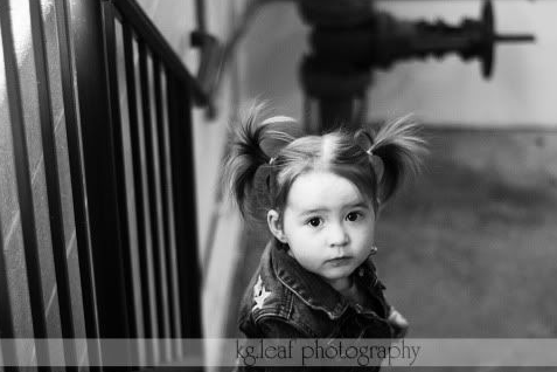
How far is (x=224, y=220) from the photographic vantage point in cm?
346

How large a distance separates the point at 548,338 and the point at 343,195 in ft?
6.22

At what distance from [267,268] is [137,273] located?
1.89 feet

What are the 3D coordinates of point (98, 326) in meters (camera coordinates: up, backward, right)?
(-0.23, -1.68, -0.29)

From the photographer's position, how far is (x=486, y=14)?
383 cm

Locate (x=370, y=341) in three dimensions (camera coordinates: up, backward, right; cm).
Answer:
(-25, -166, 15)

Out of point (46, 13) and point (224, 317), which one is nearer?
point (46, 13)

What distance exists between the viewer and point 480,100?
14.2 ft

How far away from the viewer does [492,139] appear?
429 centimetres

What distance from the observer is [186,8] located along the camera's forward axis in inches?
110

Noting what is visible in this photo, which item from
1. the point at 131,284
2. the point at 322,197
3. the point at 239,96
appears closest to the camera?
the point at 322,197

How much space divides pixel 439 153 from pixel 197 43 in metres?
1.66

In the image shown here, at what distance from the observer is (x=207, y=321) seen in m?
2.97

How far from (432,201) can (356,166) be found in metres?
2.41

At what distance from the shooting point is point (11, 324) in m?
1.24

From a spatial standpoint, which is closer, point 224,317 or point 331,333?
point 331,333

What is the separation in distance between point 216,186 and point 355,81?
31.7 inches

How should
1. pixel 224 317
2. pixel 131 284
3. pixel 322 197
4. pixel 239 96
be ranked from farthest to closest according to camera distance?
pixel 239 96, pixel 224 317, pixel 131 284, pixel 322 197

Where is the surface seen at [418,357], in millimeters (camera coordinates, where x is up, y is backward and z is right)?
(-521, -3178, 426)

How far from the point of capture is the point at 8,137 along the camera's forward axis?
1.51m

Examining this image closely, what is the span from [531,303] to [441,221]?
0.55m

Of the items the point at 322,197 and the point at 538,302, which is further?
the point at 538,302

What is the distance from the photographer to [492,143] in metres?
4.27
